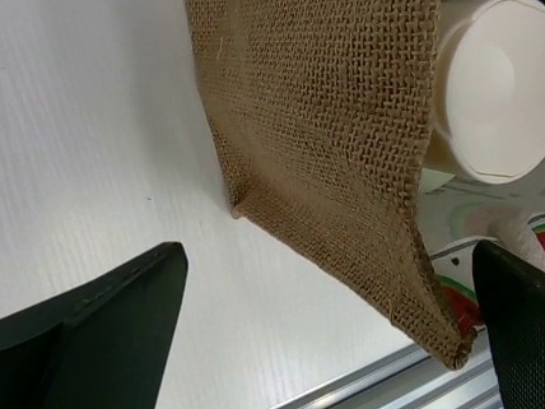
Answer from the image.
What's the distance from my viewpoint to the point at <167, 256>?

about 14.0cm

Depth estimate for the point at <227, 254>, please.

about 27.0cm

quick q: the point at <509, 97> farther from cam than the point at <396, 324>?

nope

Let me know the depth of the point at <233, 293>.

about 27.8cm

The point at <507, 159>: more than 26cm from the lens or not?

nope

